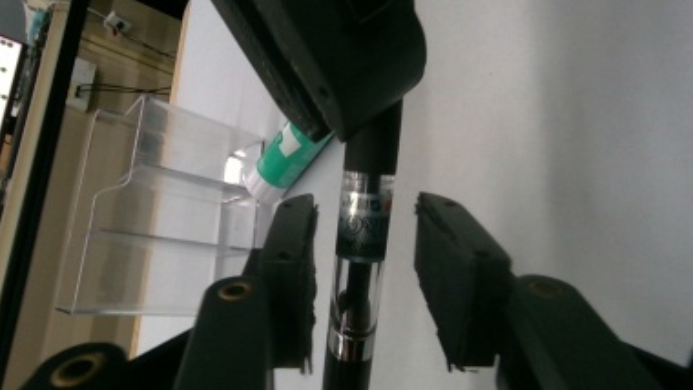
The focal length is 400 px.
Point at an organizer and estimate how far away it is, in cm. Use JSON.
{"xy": [166, 212], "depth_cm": 23.1}
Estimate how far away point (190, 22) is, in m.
0.49
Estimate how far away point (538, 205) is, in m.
0.14
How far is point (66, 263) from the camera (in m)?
0.24
